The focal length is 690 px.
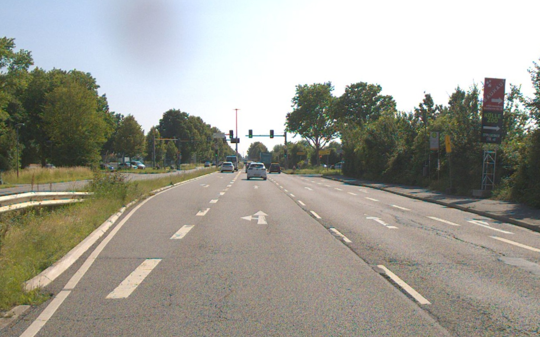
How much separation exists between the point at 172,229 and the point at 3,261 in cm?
667

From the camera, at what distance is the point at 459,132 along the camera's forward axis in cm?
3923

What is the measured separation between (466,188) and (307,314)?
3075 centimetres

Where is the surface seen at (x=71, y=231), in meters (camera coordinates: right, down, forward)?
(-3.86, 1.17, 13.55)

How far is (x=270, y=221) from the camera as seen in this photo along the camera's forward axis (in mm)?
18509

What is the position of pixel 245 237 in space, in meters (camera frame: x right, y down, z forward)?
(-0.52, 1.38, 14.69)

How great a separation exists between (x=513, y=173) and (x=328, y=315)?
26.3m

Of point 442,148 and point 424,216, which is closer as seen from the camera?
point 424,216

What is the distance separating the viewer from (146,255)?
1187 cm

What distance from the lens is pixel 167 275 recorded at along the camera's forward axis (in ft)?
32.1

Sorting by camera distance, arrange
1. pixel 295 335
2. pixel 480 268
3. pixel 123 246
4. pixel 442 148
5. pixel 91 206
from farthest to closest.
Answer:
pixel 442 148
pixel 91 206
pixel 123 246
pixel 480 268
pixel 295 335

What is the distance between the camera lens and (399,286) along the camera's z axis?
9.09m

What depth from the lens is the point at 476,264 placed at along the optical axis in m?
11.4

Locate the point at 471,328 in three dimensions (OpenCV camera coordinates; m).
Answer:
(1.99, 1.51, 6.87)

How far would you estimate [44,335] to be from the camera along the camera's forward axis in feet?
21.8

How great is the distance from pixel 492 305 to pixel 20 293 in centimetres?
542

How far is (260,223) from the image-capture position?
58.0ft

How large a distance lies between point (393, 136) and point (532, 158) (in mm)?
30984

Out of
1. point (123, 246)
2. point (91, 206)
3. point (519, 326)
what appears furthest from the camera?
point (91, 206)

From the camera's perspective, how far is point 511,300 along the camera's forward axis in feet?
27.6

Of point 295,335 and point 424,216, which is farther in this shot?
point 424,216

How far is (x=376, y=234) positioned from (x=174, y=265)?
247 inches
